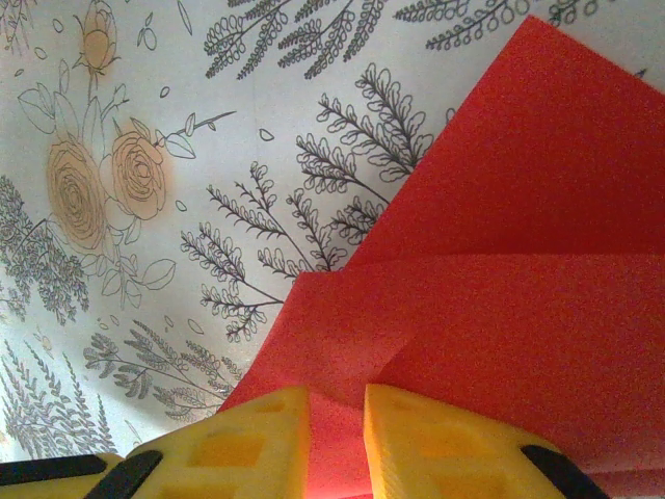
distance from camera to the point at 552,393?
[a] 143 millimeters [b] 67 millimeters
[b] 67 millimeters
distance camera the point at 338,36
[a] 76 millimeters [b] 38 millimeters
[a] 76 millimeters
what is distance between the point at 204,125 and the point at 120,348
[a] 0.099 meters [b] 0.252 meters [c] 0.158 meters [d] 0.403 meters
[a] 0.099 meters
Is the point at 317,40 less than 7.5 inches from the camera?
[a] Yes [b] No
[a] Yes
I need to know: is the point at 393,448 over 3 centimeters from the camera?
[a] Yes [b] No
[a] Yes
